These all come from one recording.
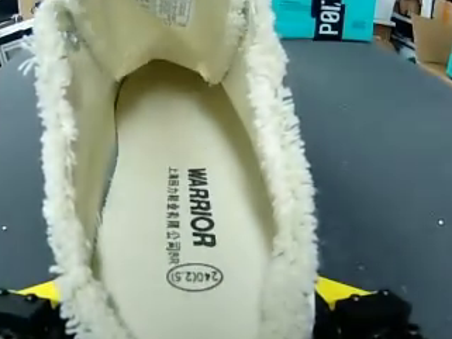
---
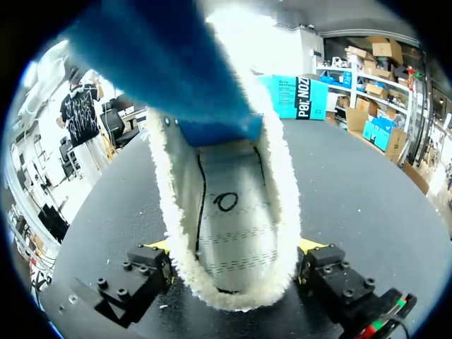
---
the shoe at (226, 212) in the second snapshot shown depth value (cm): 13
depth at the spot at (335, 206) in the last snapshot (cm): 13
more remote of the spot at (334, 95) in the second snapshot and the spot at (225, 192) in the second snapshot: spot at (334, 95) in the second snapshot
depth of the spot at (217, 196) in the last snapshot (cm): 14
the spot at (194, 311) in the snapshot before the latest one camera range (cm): 8
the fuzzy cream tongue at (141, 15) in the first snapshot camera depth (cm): 12
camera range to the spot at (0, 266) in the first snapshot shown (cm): 11
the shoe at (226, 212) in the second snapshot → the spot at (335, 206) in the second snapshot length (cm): 12
